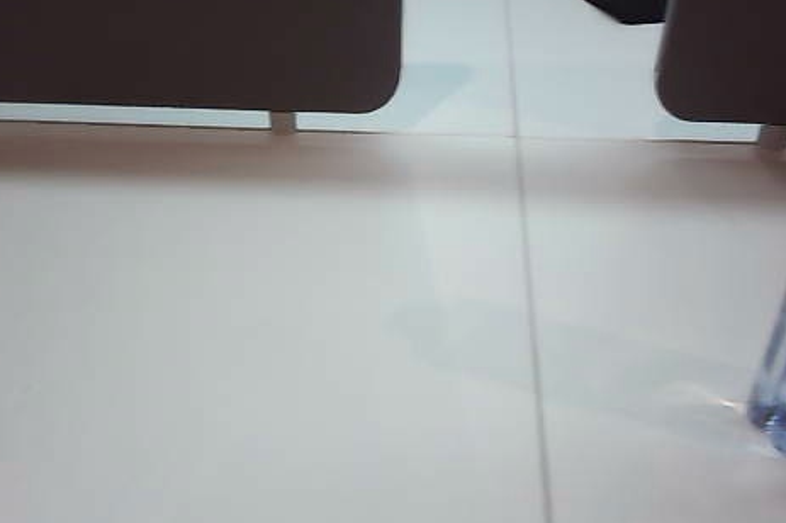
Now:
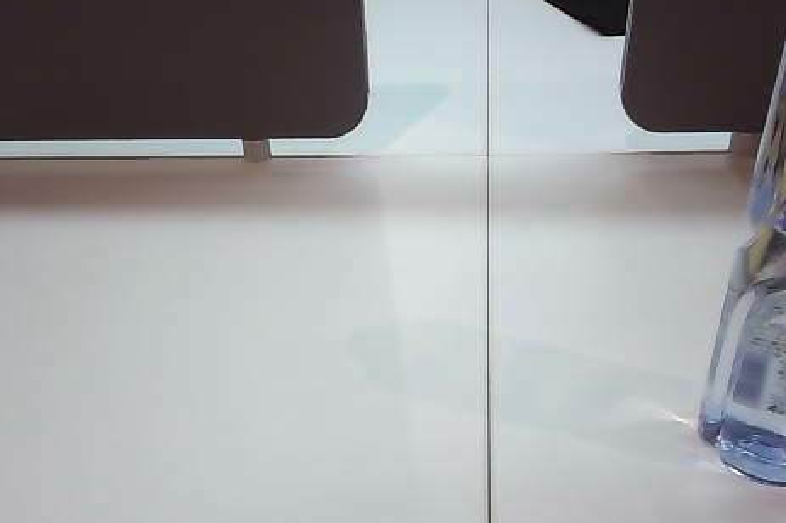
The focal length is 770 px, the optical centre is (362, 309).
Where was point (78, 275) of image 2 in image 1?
[108, 242]
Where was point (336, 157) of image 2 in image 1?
[364, 133]
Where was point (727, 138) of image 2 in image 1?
[756, 130]
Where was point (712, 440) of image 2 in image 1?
[762, 425]
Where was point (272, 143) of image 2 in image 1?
[299, 117]
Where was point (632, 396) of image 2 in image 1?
[679, 380]
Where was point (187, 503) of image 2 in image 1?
[239, 473]
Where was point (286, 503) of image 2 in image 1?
[339, 475]
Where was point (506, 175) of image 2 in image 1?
[538, 158]
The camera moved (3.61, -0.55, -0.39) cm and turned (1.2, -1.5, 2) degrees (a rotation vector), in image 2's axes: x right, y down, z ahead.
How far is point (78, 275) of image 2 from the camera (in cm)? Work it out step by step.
In image 1: (108, 242)
Lens distortion: small
With the camera's turn undone = (108, 242) rotated by (-1.2, 1.5, -2) degrees = (129, 267)
Parallax in x = 129 - 78 = 51 px
Pixels from centre = 129 - 362 = -233 px
Depth = (focal length · move right - pixels from centre · move ahead) / parallax = (770 · 3.61 - (-233) · (-0.39)) / 51 = (2779.7 - 90.87) / 51 = 2688.83 / 51 = 52.7 cm
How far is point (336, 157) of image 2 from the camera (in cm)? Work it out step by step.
In image 1: (364, 133)
Lens distortion: small
With the camera's turn undone = (364, 133) rotated by (-1.2, 1.5, -2) degrees = (378, 150)
Parallax in x = 378 - 336 = 42 px
Pixels from centre = 378 - 362 = 16 px
Depth = (focal length · move right - pixels from centre · move ahead) / parallax = (770 · 3.61 - 16 · (-0.39)) / 42 = (2779.7 - (-6.24)) / 42 = 2785.94 / 42 = 66.3 cm
